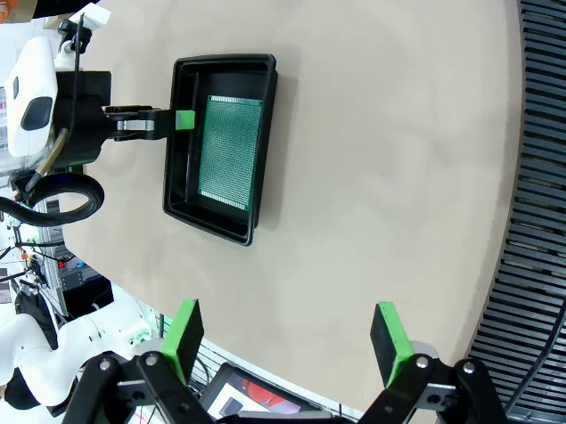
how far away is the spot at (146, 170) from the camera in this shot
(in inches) 18
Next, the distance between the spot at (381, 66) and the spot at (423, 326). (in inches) 9
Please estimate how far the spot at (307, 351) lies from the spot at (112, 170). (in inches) 17
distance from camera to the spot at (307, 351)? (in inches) 13
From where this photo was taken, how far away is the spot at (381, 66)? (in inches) 10
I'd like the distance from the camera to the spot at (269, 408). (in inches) 21
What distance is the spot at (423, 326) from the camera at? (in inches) 10
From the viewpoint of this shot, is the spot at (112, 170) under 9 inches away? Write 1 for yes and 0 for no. 0
